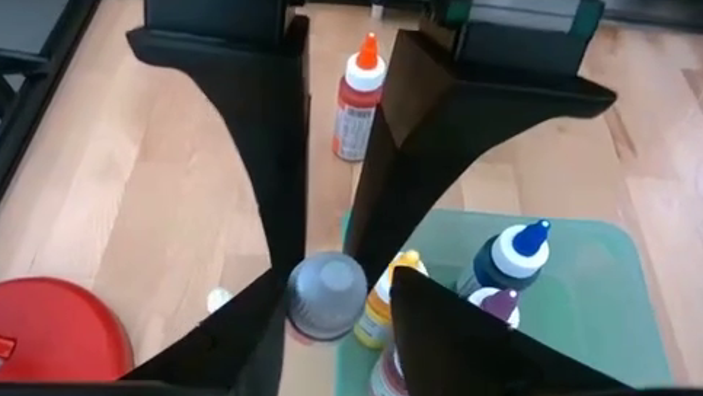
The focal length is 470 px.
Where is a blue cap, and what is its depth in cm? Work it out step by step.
Position in the image: (530, 238)
Edges: (517, 252), (548, 221)
Size in the image = √((548 - 517)² + (252 - 221)²) = 44 px
Actual size ≈ 2.5 cm
Distance = focal length × actual size / size in the image = 470 × 2.5 / 44 = 26.7 cm
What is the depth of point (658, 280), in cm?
35.7
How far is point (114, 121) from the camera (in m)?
0.44
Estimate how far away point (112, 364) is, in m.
0.30
